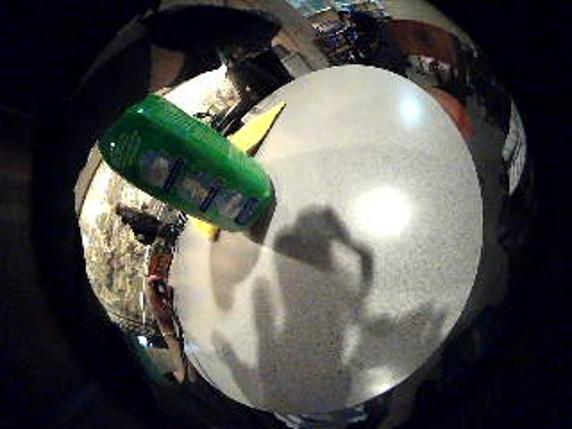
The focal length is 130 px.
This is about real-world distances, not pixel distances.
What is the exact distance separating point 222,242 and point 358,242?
159mm

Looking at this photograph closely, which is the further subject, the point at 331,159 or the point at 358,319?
the point at 331,159

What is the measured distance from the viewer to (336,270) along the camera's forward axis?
0.233ft

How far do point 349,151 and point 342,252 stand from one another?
7.9cm

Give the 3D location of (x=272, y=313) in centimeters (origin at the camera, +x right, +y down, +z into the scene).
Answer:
(-1.3, 7.8, 8.1)

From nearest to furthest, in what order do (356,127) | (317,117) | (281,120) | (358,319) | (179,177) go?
1. (358,319)
2. (179,177)
3. (356,127)
4. (317,117)
5. (281,120)

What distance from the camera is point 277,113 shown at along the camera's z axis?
0.776ft

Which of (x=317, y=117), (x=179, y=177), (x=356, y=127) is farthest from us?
(x=317, y=117)

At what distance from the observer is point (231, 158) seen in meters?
0.09

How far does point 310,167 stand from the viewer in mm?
120

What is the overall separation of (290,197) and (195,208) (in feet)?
0.26

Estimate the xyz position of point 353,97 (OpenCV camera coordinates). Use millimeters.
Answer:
(77, -134, 126)

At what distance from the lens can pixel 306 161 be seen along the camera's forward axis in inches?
4.94

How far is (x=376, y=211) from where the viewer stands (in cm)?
7.1

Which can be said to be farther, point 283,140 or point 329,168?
point 283,140

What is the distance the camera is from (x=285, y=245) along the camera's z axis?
0.332 feet

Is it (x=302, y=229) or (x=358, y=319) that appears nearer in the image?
(x=358, y=319)

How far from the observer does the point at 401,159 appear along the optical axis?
0.07m

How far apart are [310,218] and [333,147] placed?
0.07 m

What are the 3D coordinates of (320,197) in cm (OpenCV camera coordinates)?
(2.3, -0.7, 10.0)

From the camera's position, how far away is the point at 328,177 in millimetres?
103

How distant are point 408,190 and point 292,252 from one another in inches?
3.40

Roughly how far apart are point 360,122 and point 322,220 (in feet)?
0.33
